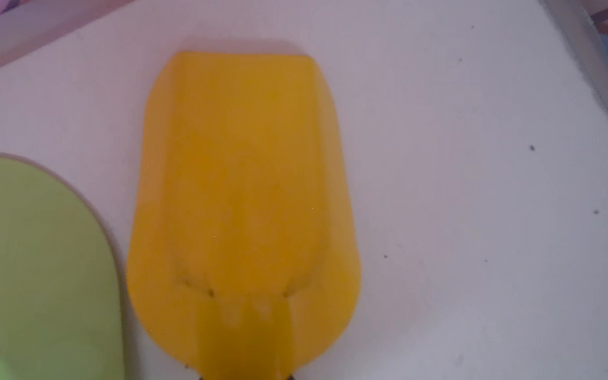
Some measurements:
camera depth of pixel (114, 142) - 10.8 centimetres
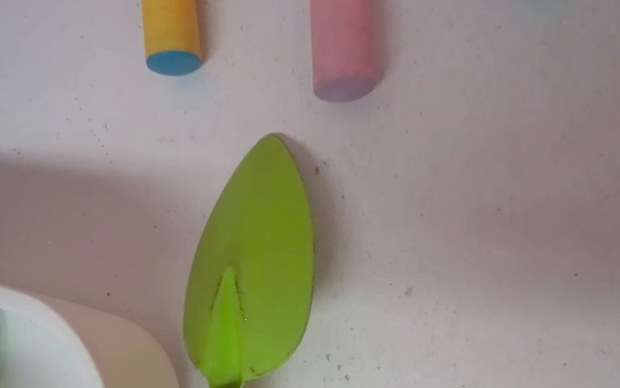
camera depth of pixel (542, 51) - 19.1 centimetres
